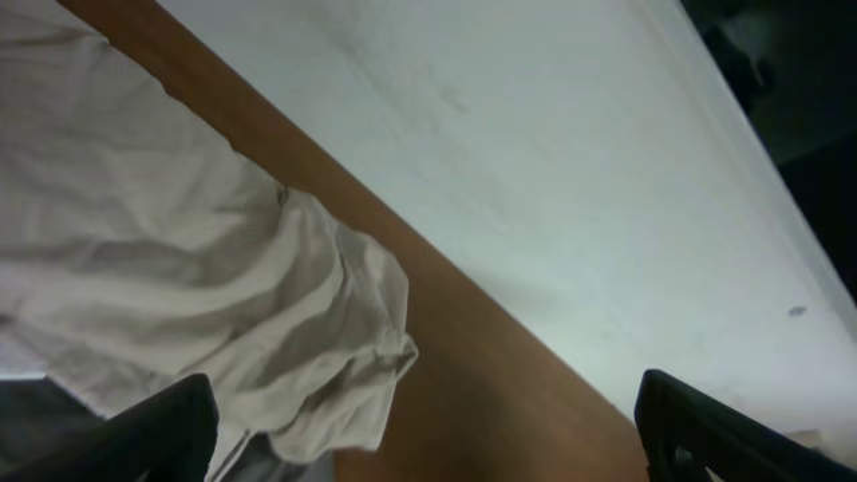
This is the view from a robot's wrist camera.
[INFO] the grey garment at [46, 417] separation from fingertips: 22.3 centimeters
